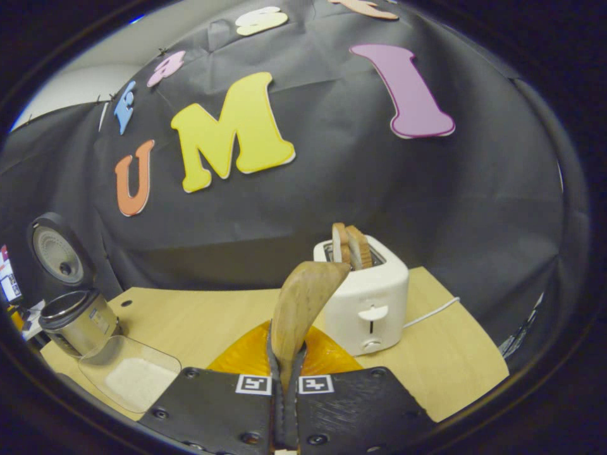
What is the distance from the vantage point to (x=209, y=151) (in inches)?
18.49

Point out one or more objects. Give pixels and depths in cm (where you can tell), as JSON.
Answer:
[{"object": "toaster", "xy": [370, 297], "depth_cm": 21.9}, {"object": "rice dish", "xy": [133, 373]}, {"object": "spoon", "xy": [301, 303], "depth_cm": 9.3}]

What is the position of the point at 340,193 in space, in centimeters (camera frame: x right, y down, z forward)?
(8.0, -8.4, 42.4)

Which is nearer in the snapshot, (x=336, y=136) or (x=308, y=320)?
(x=308, y=320)

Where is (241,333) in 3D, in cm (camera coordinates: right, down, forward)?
(-13.0, 26.0, 36.5)

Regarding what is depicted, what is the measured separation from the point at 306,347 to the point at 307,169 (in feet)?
1.289

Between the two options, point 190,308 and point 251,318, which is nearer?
point 251,318

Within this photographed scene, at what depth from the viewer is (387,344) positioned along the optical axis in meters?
0.244

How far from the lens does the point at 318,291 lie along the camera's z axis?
0.316 ft

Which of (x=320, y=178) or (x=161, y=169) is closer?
(x=320, y=178)

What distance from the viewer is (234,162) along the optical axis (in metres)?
0.462

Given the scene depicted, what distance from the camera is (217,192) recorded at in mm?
498

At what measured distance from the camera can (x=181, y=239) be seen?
1.837 feet

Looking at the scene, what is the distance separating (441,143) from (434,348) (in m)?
0.450

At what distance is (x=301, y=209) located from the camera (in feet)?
1.492

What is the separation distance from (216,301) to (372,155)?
598 millimetres

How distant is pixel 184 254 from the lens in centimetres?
57.7

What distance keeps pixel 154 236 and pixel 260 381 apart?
743mm
